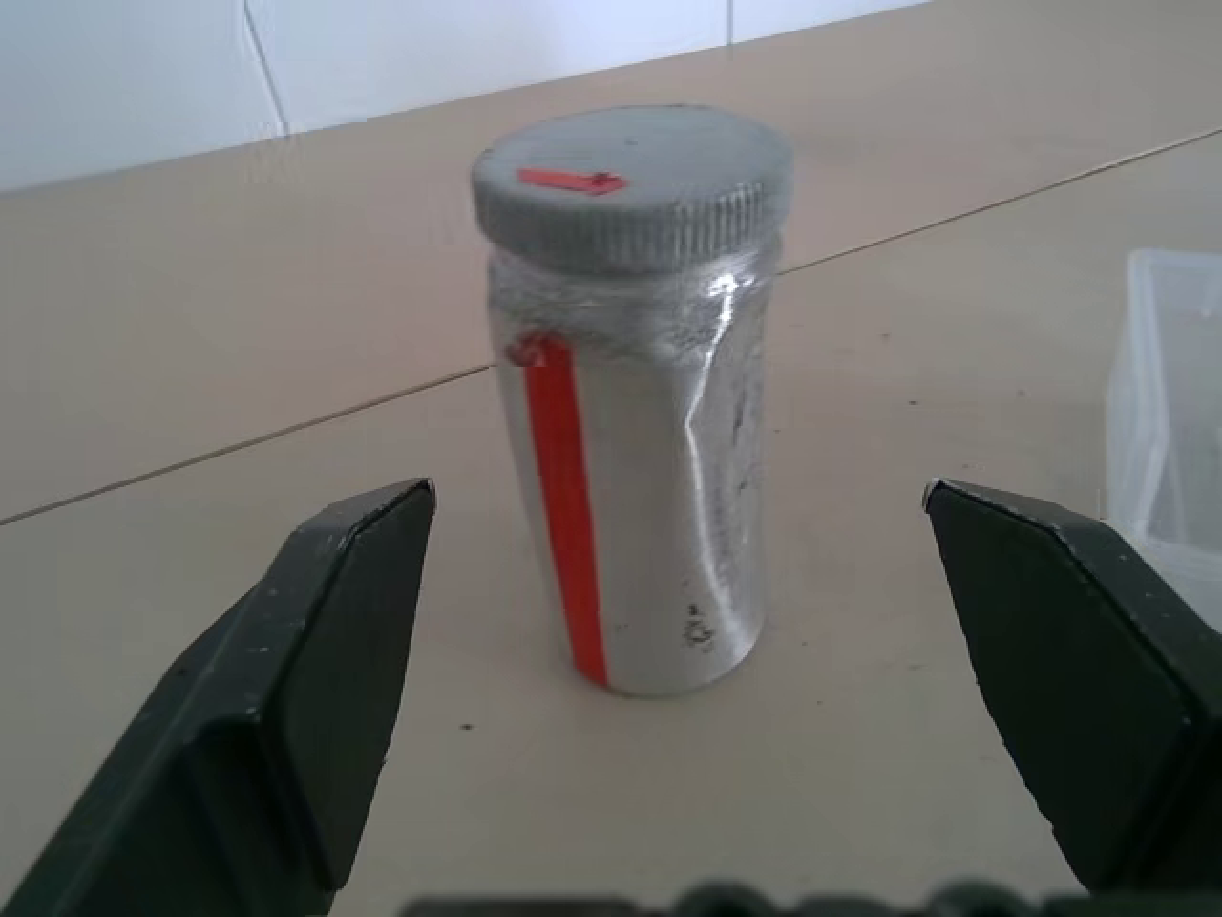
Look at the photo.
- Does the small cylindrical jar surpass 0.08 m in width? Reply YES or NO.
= NO
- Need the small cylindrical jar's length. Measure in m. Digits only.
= 0.117
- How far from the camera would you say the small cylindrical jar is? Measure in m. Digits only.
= 0.109
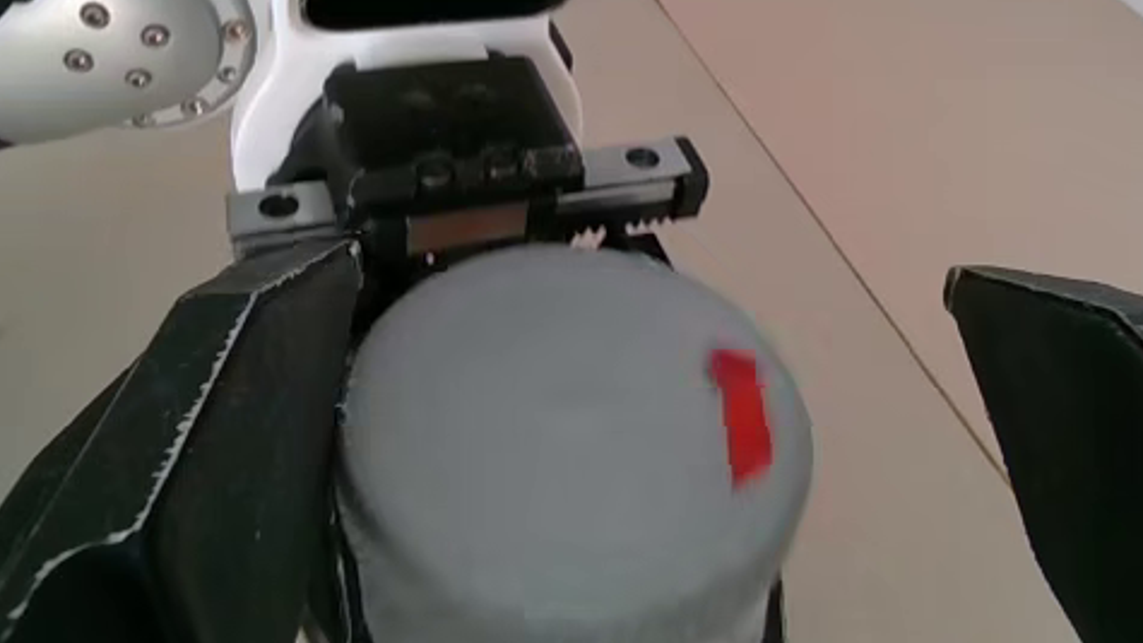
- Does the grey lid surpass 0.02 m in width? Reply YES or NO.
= YES
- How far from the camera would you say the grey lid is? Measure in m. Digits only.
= 0.088
